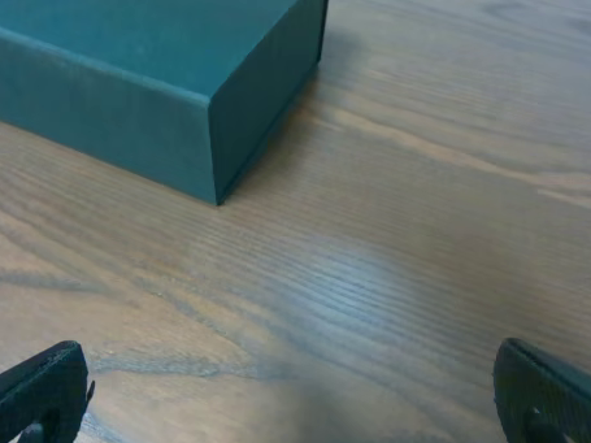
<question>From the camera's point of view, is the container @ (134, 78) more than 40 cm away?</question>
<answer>No</answer>
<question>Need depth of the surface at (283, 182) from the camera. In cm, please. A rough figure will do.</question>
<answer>About 28 cm</answer>
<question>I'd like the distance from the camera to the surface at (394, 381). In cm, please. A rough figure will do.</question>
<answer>About 21 cm</answer>
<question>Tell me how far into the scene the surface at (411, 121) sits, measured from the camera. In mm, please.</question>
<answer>About 327 mm</answer>
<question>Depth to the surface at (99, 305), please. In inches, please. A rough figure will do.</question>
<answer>About 9 in</answer>
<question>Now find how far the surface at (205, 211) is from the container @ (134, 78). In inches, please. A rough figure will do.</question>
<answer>About 3 in</answer>
